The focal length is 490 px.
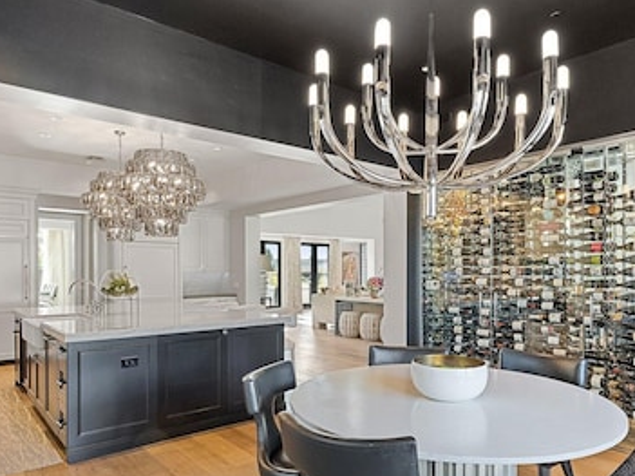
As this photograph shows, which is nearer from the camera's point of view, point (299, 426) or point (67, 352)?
point (299, 426)

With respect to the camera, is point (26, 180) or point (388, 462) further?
point (26, 180)

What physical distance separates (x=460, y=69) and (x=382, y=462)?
305 cm

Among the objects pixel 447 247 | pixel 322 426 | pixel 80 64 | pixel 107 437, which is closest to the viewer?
pixel 322 426

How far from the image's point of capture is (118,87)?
2.93 meters

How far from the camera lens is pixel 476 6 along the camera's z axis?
2714 millimetres

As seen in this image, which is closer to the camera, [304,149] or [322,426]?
[322,426]

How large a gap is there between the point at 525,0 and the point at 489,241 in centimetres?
194

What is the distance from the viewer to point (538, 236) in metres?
3.67

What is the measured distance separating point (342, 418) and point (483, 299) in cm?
271

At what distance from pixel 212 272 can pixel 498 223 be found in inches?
251

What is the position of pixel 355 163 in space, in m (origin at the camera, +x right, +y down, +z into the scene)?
(0.17, -0.31, 2.16)

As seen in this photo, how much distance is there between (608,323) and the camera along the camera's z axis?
3.21 m

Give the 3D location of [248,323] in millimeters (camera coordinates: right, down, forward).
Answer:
(-554, 719, 4086)

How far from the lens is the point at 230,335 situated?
4.00m

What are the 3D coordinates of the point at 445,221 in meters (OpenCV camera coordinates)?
(1.18, -0.13, 4.40)

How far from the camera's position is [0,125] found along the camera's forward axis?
5389 millimetres

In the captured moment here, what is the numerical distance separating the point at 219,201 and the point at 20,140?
10.4ft

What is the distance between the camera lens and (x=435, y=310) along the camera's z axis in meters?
4.42

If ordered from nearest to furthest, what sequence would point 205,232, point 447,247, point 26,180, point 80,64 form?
point 80,64, point 447,247, point 26,180, point 205,232

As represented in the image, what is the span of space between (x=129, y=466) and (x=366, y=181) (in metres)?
2.43

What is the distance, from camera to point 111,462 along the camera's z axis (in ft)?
10.6

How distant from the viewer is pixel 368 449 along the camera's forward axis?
122cm
